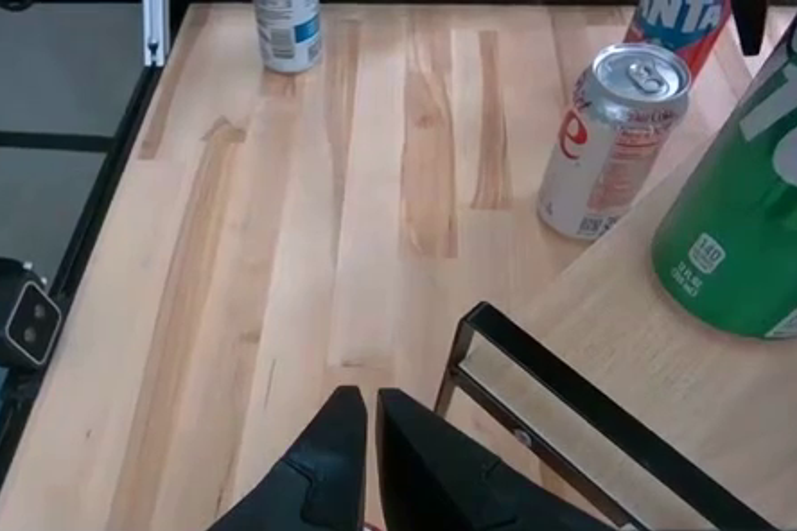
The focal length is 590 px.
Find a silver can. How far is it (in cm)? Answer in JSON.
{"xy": [629, 95], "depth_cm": 32.9}
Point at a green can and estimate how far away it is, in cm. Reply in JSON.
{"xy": [778, 243], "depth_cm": 18.0}
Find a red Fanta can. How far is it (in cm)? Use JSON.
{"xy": [677, 34], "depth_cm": 43.1}
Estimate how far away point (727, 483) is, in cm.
18.9
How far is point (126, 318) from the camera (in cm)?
41.0
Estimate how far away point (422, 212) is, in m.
0.448
